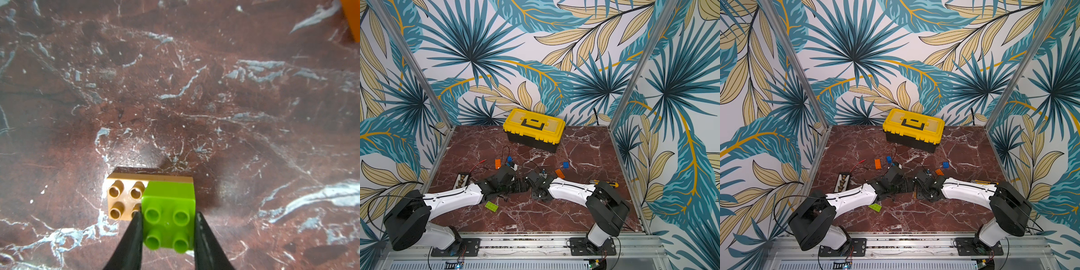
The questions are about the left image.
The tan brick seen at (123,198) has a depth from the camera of 0.11 meters.
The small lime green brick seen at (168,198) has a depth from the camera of 0.09 meters.
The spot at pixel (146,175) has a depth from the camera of 0.11 meters.
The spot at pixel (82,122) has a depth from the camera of 0.11 meters.
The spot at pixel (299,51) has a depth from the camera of 0.10 meters.
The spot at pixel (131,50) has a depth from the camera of 0.10 meters.
